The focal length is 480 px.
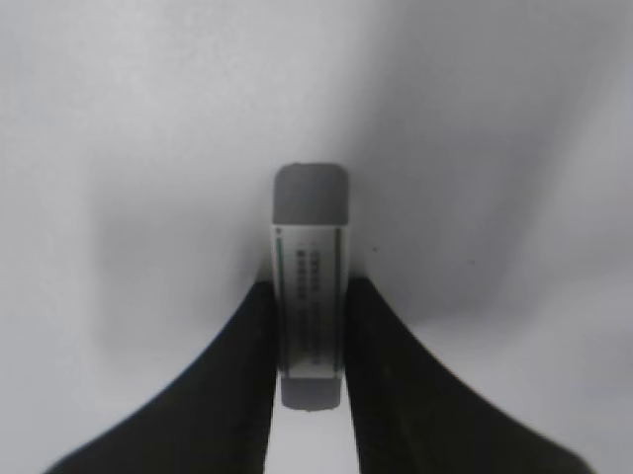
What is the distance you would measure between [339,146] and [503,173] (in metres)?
0.033

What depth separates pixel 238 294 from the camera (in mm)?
117

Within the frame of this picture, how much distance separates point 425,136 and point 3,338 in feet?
0.389

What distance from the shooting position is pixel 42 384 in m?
0.137

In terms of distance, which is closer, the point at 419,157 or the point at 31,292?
the point at 419,157

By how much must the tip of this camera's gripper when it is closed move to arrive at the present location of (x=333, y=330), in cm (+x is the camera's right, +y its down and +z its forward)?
(0.5, -0.1, -1.3)

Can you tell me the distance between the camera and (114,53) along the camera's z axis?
0.287ft

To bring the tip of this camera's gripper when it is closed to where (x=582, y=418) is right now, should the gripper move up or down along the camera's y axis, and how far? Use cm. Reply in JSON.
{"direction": "down", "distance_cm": 3.1}

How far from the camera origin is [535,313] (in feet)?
0.386

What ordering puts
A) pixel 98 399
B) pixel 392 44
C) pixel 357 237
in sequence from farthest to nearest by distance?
1. pixel 98 399
2. pixel 357 237
3. pixel 392 44

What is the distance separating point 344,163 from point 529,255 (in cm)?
4.7

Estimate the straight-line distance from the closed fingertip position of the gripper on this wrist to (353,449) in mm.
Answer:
55

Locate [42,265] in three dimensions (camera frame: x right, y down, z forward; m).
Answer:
(-0.064, 0.011, 0.114)

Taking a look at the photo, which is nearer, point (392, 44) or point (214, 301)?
point (392, 44)

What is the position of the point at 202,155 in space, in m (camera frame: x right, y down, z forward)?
(-0.023, -0.013, 0.098)

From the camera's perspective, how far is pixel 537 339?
0.122 metres

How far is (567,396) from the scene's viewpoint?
0.439 feet

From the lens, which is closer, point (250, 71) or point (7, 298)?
point (250, 71)

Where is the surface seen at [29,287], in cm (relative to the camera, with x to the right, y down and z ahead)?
(-7.0, 1.7, 11.8)

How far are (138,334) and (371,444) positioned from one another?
0.068 metres

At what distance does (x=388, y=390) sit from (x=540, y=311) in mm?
60

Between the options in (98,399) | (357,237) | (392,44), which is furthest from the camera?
(98,399)

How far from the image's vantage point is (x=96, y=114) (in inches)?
3.68

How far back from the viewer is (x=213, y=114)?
0.093 metres

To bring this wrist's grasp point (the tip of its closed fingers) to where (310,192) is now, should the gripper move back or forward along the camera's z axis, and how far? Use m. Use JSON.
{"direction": "back", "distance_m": 0.025}

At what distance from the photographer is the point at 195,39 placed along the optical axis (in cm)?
8.6

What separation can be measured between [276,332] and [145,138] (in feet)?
0.162
